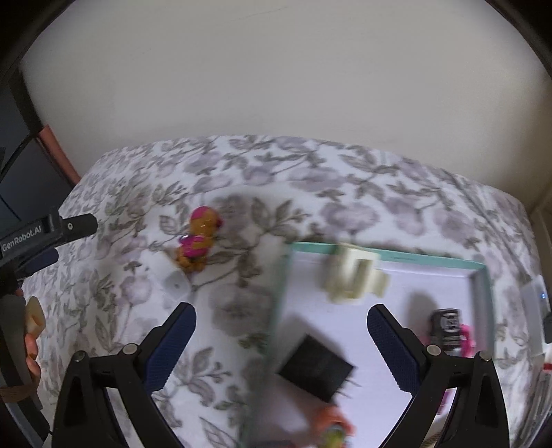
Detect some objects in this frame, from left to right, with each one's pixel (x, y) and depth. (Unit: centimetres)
1. white plastic device: [173, 279]; 19.4 cm
2. orange toy figurine: [191, 254]; 22.5 cm
3. black square object: [312, 367]; 14.1 cm
4. cream plastic part: [353, 273]; 17.9 cm
5. small black canister: [445, 333]; 12.1 cm

